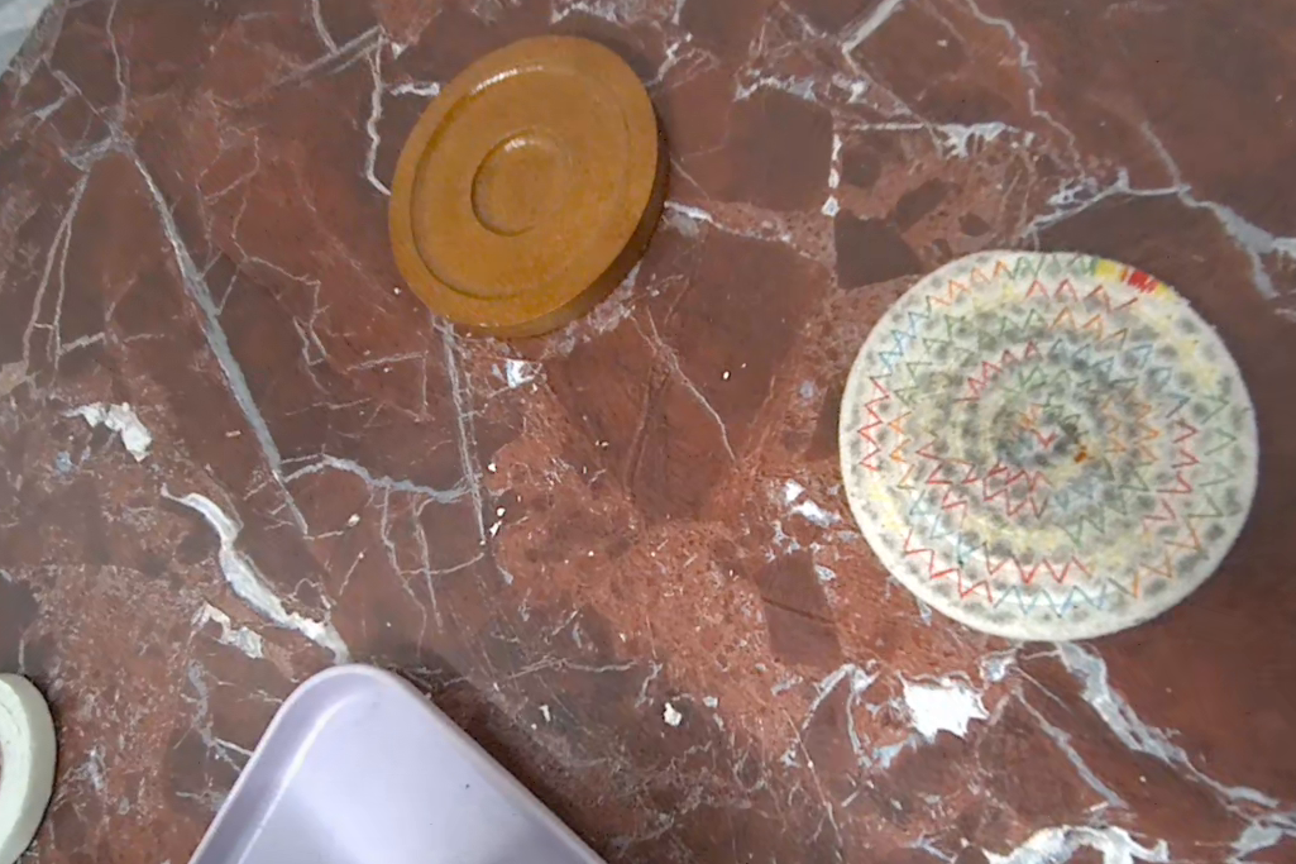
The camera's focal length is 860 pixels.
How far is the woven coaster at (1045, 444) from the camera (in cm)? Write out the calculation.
True size ≈ 10.3 cm
Edges: (1042, 640), (1055, 253)
Size in pixels = sqrt((1055 - 1042)^2 + (640 - 253)^2) = 387 px
Depth = focal length * true size / size in pixels = 860 * 10.3 / 387 = 22.9 cm
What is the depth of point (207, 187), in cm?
38.2
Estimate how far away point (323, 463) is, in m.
0.324
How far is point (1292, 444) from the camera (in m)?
0.223
